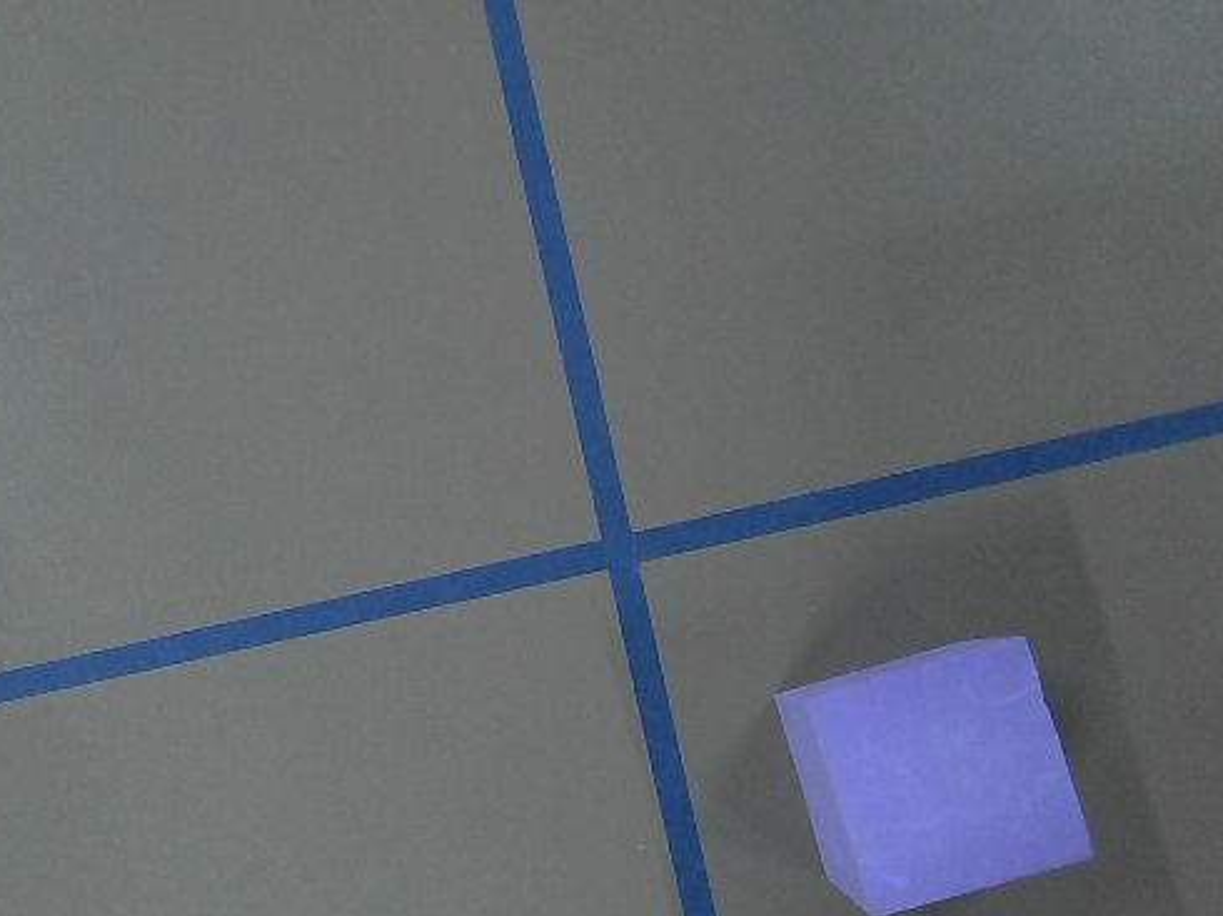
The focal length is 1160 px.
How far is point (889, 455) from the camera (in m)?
0.37
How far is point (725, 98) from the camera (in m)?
0.38
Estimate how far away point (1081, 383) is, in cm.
36.4
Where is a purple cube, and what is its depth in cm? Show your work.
Location: (932, 772)
Endpoints: (902, 659), (968, 892)
Apparent span = √((968 − 902)² + (892 − 659)²) = 242 px
Real span ≈ 6.3 cm
Depth = focal length × real span / apparent span = 1160 × 6.3 / 242 = 30.2 cm
